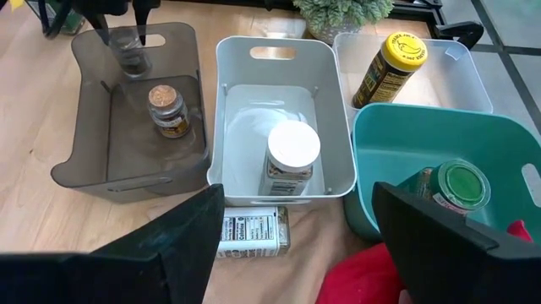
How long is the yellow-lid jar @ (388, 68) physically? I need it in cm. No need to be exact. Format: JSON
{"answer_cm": 11}
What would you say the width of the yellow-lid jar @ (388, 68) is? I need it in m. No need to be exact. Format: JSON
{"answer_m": 0.05}
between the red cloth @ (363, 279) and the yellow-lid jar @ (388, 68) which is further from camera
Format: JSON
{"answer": "yellow-lid jar"}
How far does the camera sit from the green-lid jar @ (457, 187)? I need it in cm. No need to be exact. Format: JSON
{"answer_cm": 23}
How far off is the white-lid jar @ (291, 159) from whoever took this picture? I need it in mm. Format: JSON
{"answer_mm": 227}
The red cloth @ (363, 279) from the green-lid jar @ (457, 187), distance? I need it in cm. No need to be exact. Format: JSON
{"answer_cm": 12}
